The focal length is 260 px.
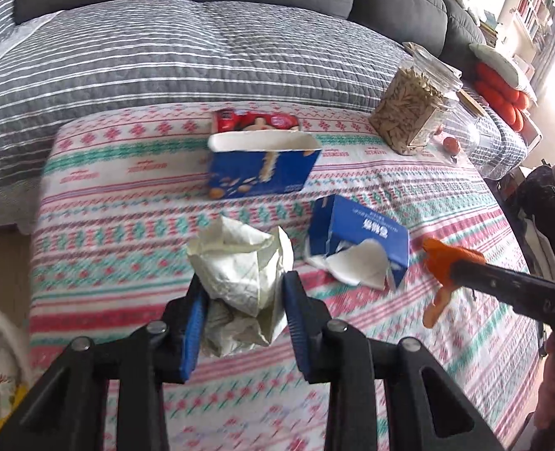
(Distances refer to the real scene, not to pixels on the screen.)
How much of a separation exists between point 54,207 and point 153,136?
0.124m

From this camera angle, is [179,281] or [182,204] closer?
[179,281]

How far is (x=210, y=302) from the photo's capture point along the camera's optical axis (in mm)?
103

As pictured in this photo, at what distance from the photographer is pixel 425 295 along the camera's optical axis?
0.759 ft

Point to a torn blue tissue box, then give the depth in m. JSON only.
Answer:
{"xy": [361, 239], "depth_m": 0.218}

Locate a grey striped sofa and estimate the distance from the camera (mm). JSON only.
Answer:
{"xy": [172, 51], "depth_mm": 253}

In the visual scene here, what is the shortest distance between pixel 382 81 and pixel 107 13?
1.888 ft

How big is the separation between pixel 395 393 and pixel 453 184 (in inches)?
16.64

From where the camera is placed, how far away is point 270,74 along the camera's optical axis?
1.009ft

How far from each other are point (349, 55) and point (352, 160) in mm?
247

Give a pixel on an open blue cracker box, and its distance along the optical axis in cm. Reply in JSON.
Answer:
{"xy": [263, 169], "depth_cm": 20.3}

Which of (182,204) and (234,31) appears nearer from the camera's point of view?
(182,204)

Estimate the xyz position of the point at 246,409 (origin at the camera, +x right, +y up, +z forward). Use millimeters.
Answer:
(-16, -126, 142)

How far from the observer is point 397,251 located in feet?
0.736

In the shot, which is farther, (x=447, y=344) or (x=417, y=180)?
(x=417, y=180)

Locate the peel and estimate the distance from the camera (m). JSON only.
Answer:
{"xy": [445, 263], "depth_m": 0.163}

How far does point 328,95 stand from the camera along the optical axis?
349 mm

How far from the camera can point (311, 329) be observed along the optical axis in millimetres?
79

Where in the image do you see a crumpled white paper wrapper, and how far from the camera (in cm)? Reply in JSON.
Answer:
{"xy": [239, 256], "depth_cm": 9.7}

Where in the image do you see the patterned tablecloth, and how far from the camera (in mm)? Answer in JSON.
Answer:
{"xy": [130, 244], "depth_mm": 176}

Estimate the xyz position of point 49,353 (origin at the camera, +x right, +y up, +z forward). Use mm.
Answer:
(-158, -97, 111)

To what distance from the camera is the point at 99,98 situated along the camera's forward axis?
22.6 cm

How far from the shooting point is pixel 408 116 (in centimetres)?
31.1
